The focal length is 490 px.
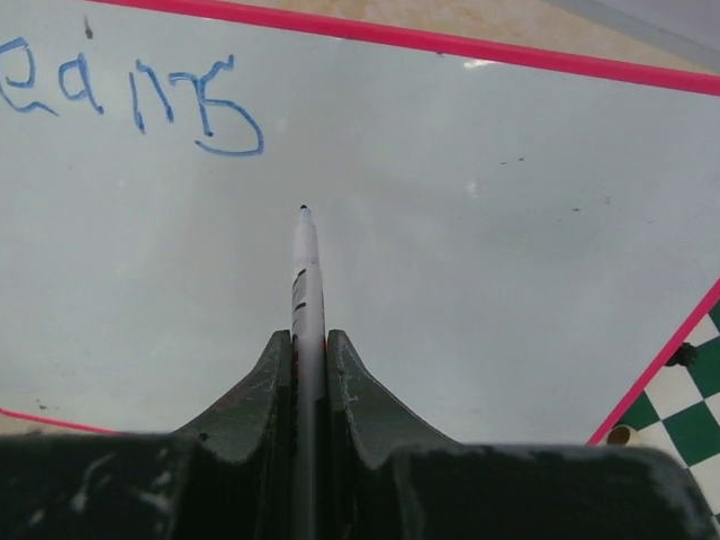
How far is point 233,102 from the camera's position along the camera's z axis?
186 millimetres

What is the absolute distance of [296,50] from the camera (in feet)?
0.569

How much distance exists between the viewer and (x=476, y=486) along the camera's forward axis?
3.2cm

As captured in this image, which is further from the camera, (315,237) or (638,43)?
(638,43)

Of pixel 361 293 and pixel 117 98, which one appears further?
pixel 361 293

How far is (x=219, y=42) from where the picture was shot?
0.174m

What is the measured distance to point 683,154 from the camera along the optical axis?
19.0 cm

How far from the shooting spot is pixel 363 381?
0.098 metres

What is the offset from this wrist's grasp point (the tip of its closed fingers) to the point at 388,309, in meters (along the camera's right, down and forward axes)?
(0.028, -0.001, 0.098)

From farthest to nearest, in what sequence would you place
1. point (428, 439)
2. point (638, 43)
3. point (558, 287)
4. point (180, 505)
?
point (638, 43)
point (558, 287)
point (428, 439)
point (180, 505)

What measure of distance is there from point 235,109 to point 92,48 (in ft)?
0.193

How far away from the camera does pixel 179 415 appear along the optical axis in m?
0.324

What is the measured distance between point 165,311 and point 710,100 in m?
0.257

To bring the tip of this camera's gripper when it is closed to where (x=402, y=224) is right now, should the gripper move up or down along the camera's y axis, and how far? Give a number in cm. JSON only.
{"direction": "up", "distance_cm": 4.1}

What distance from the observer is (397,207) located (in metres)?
0.209

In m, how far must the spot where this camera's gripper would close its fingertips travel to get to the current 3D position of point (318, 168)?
0.082

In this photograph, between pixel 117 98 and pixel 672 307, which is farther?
pixel 672 307

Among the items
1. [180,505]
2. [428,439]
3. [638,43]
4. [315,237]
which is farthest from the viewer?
[638,43]

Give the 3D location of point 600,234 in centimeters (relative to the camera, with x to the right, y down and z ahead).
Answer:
(10.1, -1.5, 21.2)

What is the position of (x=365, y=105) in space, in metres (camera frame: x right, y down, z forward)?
(0.002, -0.062, 0.184)

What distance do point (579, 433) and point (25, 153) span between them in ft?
1.079

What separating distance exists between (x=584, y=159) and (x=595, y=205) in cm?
2.2

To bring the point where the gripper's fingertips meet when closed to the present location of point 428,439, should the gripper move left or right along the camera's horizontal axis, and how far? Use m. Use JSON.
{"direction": "right", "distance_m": 0.024}

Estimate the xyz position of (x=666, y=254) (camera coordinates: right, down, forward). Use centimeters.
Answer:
(13.1, -0.7, 21.6)

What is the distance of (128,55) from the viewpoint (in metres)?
0.179

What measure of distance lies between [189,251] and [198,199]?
3.1cm

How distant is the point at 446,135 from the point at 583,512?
6.80 inches
